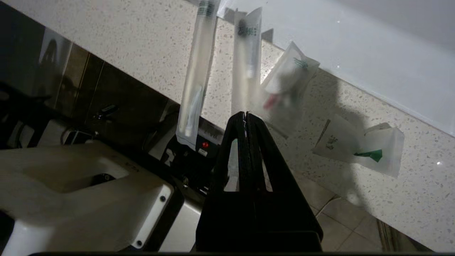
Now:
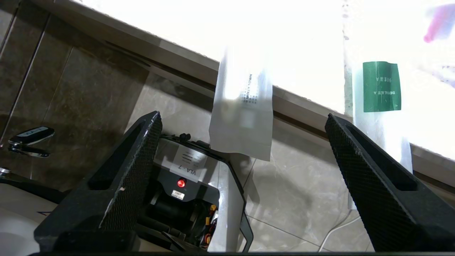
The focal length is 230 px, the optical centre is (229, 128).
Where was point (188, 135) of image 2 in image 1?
hidden
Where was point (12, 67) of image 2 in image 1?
[96, 60]
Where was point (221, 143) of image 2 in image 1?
[180, 140]
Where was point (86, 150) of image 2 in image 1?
[141, 111]
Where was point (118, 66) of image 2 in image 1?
hidden
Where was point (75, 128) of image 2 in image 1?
[133, 96]
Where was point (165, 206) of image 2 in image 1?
[194, 159]
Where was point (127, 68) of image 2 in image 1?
hidden
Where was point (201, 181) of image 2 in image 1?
[220, 144]
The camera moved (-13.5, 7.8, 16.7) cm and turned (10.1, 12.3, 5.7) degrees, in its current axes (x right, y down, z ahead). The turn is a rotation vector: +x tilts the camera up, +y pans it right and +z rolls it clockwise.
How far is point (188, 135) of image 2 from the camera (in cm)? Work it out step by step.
In image 1: hidden, so can't triangulate
Depth: about 100.3 cm
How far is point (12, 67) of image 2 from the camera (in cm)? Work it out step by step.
In image 1: (96, 60)
Lens distortion: small
Corrected for the turn = (96, 60) rotated by (-10.1, -12.3, -5.7) degrees = (21, 113)
Shift in y = 113 - 67 = 46 px
Pixels from centre = 113 - 128 = -15 px
Depth = (focal length * move down - pixels from centre * move ahead) / shift = (230 * 7.8 - (-15) * 16.7) / 46 = (1794 - (-250.5)) / 46 = 2044.5 / 46 = 44.4 cm
